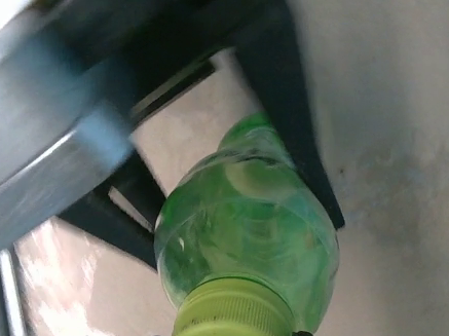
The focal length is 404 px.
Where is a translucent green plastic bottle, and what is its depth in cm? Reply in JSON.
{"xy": [250, 256], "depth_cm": 10.9}
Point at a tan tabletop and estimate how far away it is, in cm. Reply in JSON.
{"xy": [410, 76], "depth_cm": 33.0}
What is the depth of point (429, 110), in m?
0.329
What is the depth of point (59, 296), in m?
0.314
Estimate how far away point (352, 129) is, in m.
0.327
